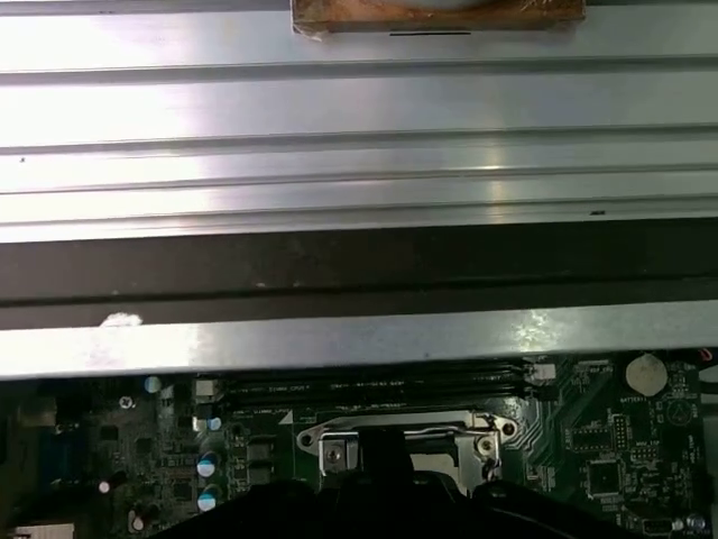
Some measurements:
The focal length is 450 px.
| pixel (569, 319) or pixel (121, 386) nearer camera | pixel (569, 319) |
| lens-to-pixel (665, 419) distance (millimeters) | 212 |
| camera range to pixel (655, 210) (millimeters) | 250 |
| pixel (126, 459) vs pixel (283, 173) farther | pixel (283, 173) |
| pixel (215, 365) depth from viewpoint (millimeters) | 60 |
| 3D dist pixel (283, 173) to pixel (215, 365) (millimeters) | 192 |
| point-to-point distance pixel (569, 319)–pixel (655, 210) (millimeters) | 238 |
